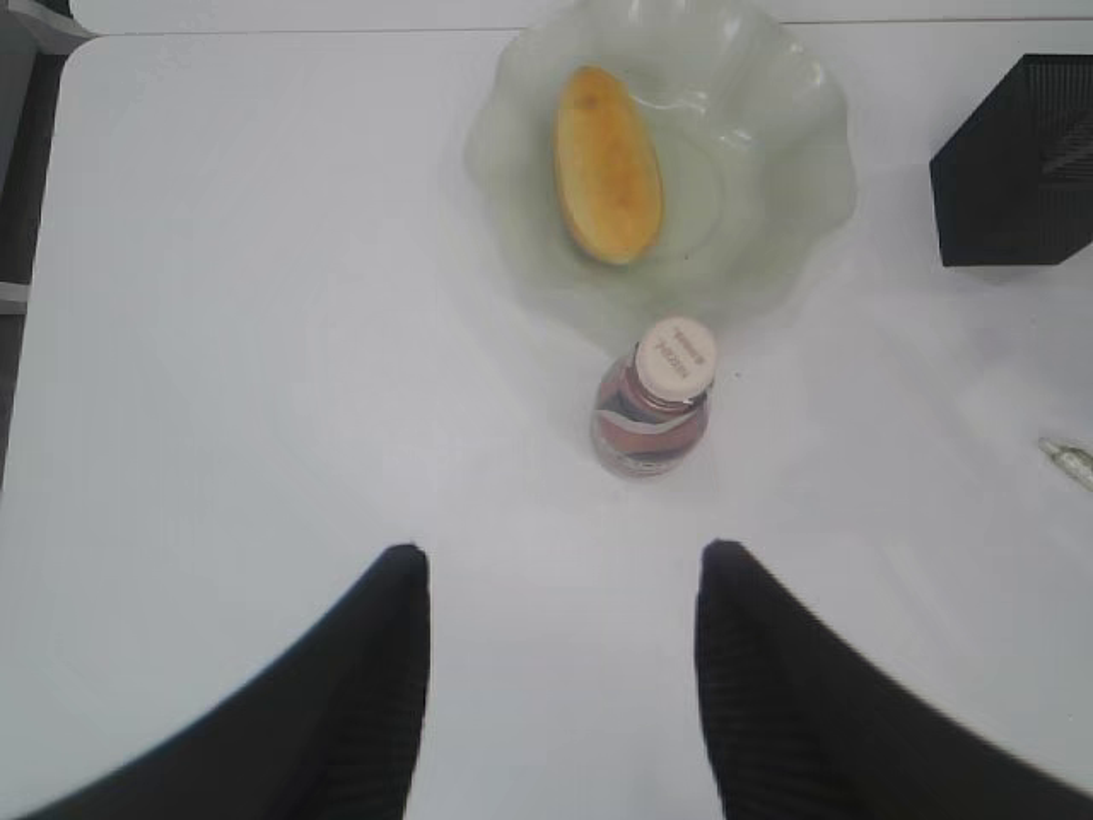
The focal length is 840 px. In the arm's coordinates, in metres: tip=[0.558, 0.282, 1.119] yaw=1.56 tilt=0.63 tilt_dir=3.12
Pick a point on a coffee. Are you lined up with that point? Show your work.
Coffee: at (653, 402)
Going straight down, the gripper lands at: (545, 607)
Error right in the image ≈ 0.042 m
Error up in the image ≈ 0.081 m
Image right, in the arm's axes = (cos(yaw), sin(yaw)) = (cos(1.56), sin(1.56)) = (0.011, 1.000)
Image up, in the arm's axes = (-sin(yaw), cos(yaw)) = (-1.000, 0.011)
Move = error right · image right + error up · image up = 0.042 · (0.011, 1.000) + 0.081 · (-1.000, 0.011) = (-0.081, 0.043) m
Target = tip + move = (0.558, 0.282) + (-0.081, 0.043) = (0.477, 0.325) m
Distance to move = √((-0.081)² + 0.043²) = 0.092 m
Lined up (within 0.02 m)? 0.092 ≥ 0.02, so no
